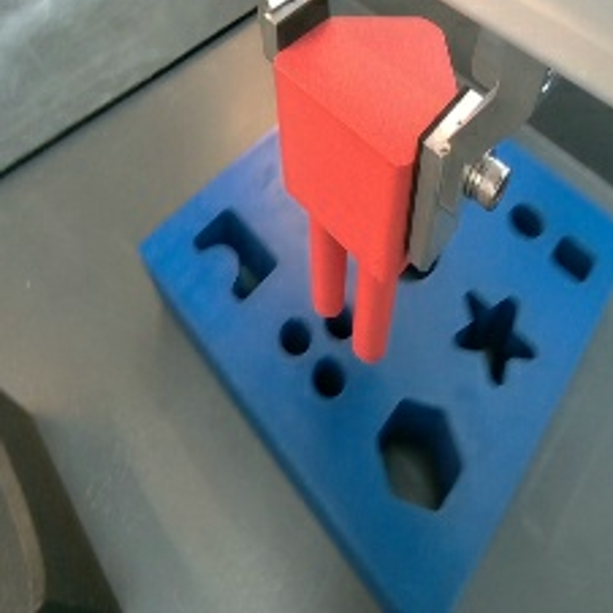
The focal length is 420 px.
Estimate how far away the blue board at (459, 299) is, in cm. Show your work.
Real span: about 23.6 cm
Opposite edges: (266, 440), (590, 204)
Span in pixels = sqrt((590 - 266)^2 + (440 - 204)^2) = 401 px
Depth = focal length * real span / span in pixels = 420 * 23.6 / 401 = 24.7 cm
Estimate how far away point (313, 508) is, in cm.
22.5
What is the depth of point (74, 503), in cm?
24.1
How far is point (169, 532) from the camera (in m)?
0.24
